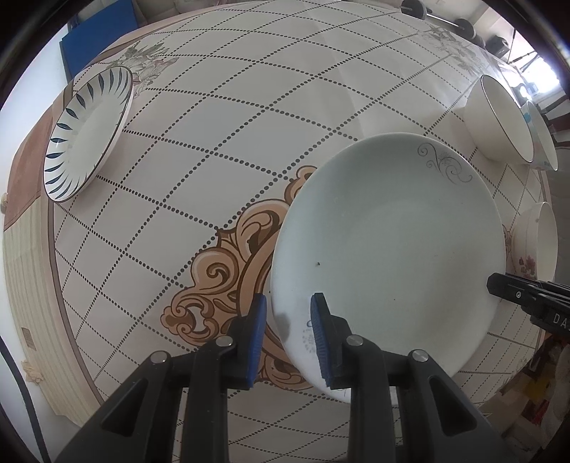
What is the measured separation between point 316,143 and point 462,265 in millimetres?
163

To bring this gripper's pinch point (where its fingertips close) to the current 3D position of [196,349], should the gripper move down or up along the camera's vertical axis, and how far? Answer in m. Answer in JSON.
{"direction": "down", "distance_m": 0.062}

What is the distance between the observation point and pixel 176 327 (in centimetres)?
16.8

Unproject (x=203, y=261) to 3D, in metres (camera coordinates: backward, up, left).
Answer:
(-0.168, -0.015, 0.067)

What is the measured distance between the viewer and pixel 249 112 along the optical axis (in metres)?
0.167

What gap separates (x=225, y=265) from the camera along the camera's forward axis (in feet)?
0.551

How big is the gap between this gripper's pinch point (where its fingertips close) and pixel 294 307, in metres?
0.008

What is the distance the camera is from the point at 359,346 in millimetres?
71

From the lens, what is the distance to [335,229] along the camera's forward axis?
0.137m

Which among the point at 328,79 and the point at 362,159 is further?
the point at 328,79

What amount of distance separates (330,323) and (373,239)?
0.078m

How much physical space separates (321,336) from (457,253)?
142 mm

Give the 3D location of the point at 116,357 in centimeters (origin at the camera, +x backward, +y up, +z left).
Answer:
(-16.7, -13.2, 19.6)

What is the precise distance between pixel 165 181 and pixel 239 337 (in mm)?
155

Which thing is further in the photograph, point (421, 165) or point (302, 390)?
point (302, 390)

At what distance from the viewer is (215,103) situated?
16.7 centimetres

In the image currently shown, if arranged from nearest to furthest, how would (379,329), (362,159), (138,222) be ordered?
1. (362,159)
2. (379,329)
3. (138,222)

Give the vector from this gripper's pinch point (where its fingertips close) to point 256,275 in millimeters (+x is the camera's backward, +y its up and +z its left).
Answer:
(-37, 9, 23)

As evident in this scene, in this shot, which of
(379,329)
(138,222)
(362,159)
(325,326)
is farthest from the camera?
(138,222)

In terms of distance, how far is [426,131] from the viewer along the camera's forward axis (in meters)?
0.168

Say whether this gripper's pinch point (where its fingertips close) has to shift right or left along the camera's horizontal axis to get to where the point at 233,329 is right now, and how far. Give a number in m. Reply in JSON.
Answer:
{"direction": "left", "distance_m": 0.023}

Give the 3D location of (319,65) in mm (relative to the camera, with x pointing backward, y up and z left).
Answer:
(-167, 180, -33)

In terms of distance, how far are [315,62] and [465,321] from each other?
0.287 meters

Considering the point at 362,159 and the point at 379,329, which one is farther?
the point at 379,329

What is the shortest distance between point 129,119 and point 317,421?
1.254 feet

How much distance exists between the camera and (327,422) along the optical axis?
16.9cm

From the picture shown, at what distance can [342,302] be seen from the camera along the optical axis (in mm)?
143
